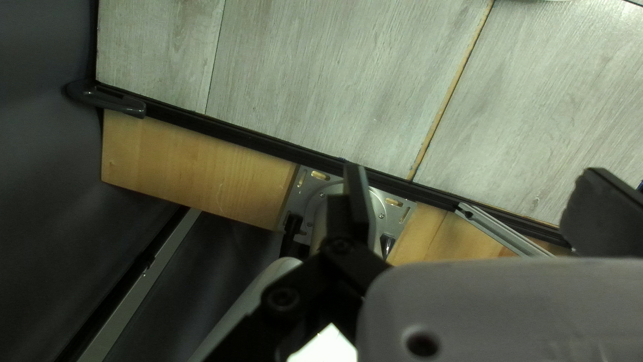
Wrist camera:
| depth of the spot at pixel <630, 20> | 0.431 m |
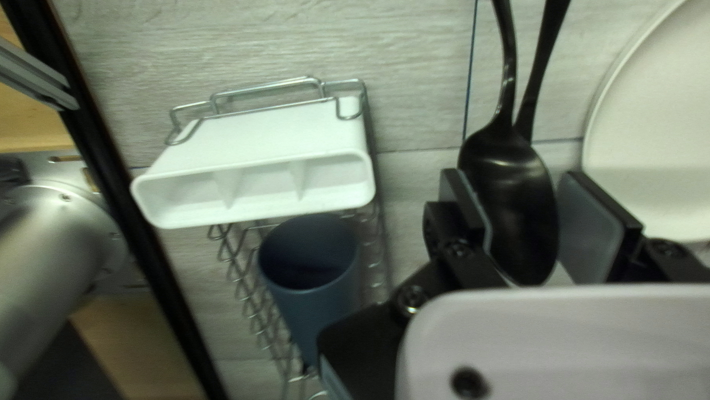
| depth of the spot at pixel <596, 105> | 0.309 m |
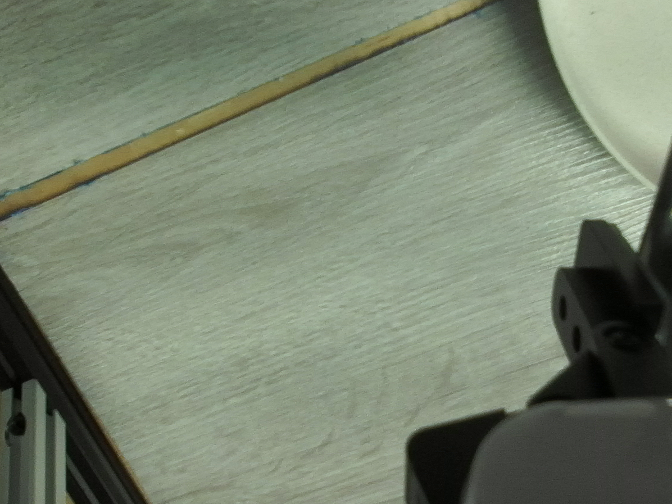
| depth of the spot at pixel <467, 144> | 0.265 m |
